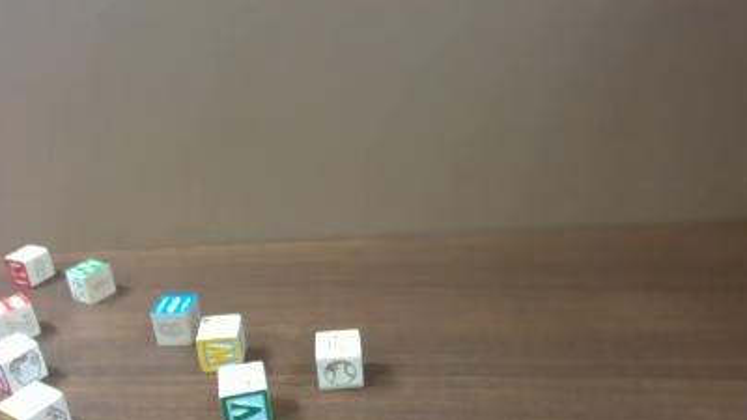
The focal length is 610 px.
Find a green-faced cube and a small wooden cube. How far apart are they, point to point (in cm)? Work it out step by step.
Green-faced cube: pixel (243, 396), depth ≈ 36.9 cm
Small wooden cube: pixel (32, 411), depth ≈ 36.8 cm
Offset across the image ≈ 12.9 cm
Depth offset = 36.9 − 36.8 = 0.1 cm
Straight-line distance = √(offset across the image² + depth offset²) = √(12.9² + 0.1²) = 12.9 cm
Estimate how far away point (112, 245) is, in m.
0.662
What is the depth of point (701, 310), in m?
0.449
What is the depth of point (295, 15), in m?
0.541
